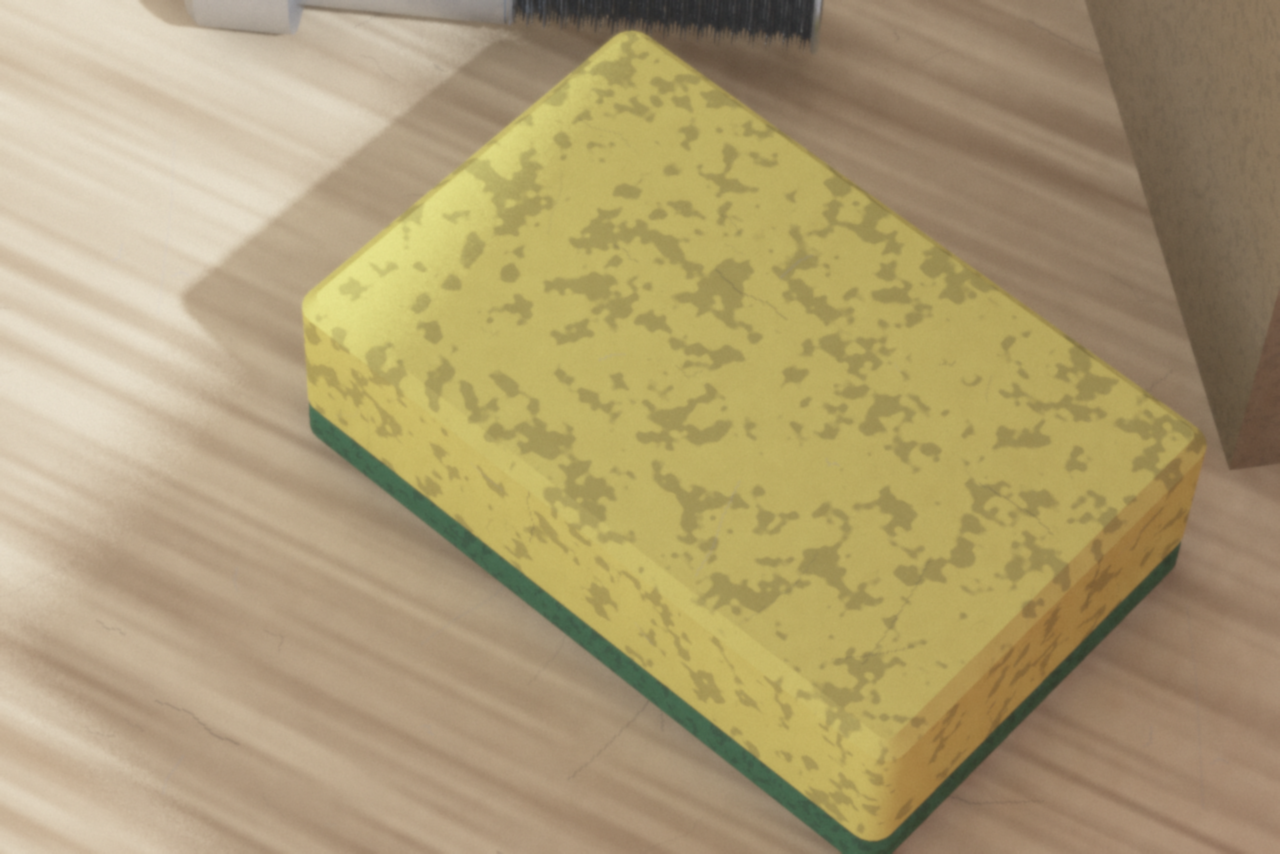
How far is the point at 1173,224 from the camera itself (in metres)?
0.580

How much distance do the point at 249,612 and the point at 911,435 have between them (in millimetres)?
94

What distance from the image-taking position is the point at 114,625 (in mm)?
547

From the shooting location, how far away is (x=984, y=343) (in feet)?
1.772

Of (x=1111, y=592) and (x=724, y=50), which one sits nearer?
(x=1111, y=592)

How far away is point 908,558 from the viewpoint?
52.0 centimetres

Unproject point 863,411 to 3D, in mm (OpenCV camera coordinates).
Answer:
(30, -2, 533)

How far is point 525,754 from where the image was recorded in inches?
21.17

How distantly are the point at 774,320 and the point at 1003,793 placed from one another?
0.070 metres

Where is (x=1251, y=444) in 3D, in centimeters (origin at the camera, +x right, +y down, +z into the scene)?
(8.5, 0.2, 56.2)

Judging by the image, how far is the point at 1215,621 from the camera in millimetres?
553

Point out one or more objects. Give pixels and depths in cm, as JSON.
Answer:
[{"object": "sponge", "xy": [750, 439], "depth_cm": 53.0}]

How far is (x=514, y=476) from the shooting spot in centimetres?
52.8

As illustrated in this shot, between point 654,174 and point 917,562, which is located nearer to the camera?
point 917,562

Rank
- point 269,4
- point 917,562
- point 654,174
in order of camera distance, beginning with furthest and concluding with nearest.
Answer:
point 269,4, point 654,174, point 917,562

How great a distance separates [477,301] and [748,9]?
77 mm

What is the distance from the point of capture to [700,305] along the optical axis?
54.2 centimetres
